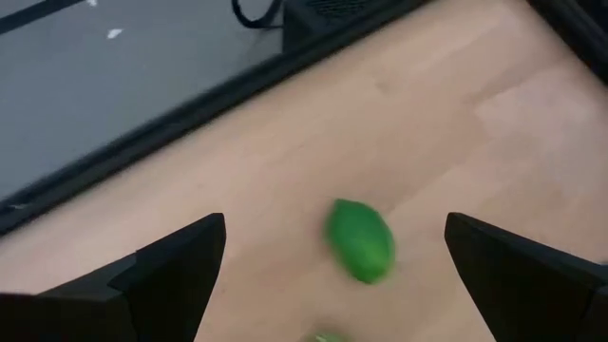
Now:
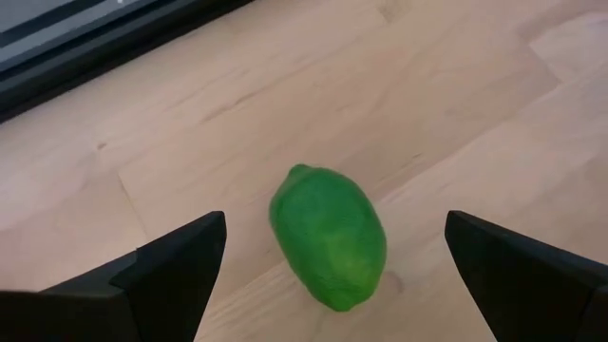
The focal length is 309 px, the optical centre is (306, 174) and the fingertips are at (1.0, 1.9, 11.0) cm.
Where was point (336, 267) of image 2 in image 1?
[369, 261]
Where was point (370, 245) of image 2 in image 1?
[385, 246]
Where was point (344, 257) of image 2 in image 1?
[373, 255]
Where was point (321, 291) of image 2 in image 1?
[361, 273]
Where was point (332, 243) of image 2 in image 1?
[365, 248]
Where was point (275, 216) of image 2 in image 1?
[330, 233]
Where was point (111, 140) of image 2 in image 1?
[206, 181]
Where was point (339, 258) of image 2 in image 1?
[371, 255]
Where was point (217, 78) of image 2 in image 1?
[271, 137]
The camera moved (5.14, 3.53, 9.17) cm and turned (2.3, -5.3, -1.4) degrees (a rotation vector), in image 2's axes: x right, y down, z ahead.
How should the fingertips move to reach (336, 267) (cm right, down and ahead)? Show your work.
Same point in image 1: (369, 261)
Lens distortion: small
With the camera's turn undone = (369, 261) rotated by (-2.3, 5.3, 1.4) degrees = (398, 279)
Shift in x = 398 - 336 = 62 px
Pixels from centre = 398 - 306 = 92 px
Depth = (focal length * move right - pixels from centre * move ahead) / shift = (309 * 5.14 - 92 * 9.17) / 62 = (1588.26 - 843.64) / 62 = 744.62 / 62 = 12.0 cm
Right of the camera = (x - centre x) * depth / focal length = (336 - 306) * 12.0 / 309 = 1.2 cm
Down from the camera = (y - centre y) * depth / focal length = (267 - 174) * 12.0 / 309 = 3.6 cm
Offset = (right, down, depth) - fingertips = (1.2, 3.6, 12.0) - (1.0, 1.9, 11.0) = (0.2, 1.7, 1.0) cm
Between the fingers? no
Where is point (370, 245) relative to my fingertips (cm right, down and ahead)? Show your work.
Same point in image 1: (385, 246)
Lens distortion: small
With the camera's turn undone = (385, 246) rotated by (-2.3, 5.3, 1.4) degrees = (415, 264)
Shift in x = 415 - 370 = 45 px
Pixels from centre = 415 - 306 = 109 px
Depth = (focal length * move right - pixels from centre * move ahead) / shift = (309 * 5.14 - 109 * 9.17) / 45 = (1588.26 - 999.53) / 45 = 588.73 / 45 = 13.1 cm
Right of the camera = (x - centre x) * depth / focal length = (370 - 306) * 13.1 / 309 = 2.7 cm
Down from the camera = (y - centre y) * depth / focal length = (245 - 174) * 13.1 / 309 = 3.0 cm
Offset = (right, down, depth) - fingertips = (2.7, 3.0, 13.1) - (1.0, 1.9, 11.0) = (1.7, 1.1, 2.1) cm
Between the fingers? no
